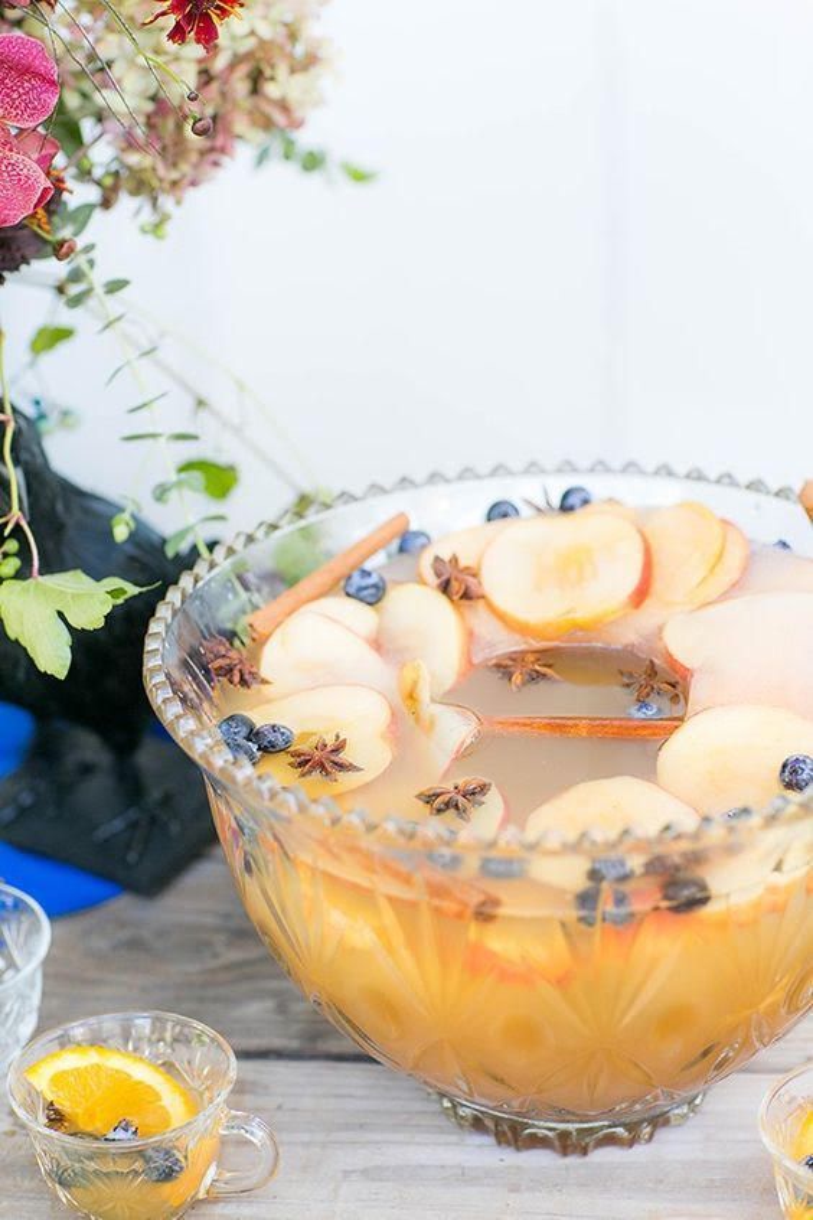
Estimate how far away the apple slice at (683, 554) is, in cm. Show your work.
Edge pixels: (684, 502), (684, 604)
Physical span ~ 4.2 cm
Apparent span = 604 - 502 = 102 px
Focal length ~ 2540 px
Distance = focal length * physical span / apparent span = 2540 * 4.2 / 102 = 104.6 cm
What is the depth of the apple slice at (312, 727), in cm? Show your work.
Edge pixels: (253, 717), (392, 717)
Physical span ~ 5.3 cm
Apparent span = 392 - 253 = 139 px
Distance = focal length * physical span / apparent span = 2540 * 5.3 / 139 = 96.8 cm
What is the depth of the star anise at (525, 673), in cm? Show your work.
Edge pixels: (497, 675), (553, 663)
Physical span ~ 2.3 cm
Apparent span = sqrt((553 - 497)**2 + (675 - 663)**2) = 57 px
Distance = focal length * physical span / apparent span = 2540 * 2.3 / 57 = 102.5 cm
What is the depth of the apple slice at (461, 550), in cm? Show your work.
Edge pixels: (420, 556), (514, 522)
Physical span ~ 4.3 cm
Apparent span = sqrt((514 - 420)**2 + (556 - 522)**2) = 100 px
Distance = focal length * physical span / apparent span = 2540 * 4.3 / 100 = 109.2 cm
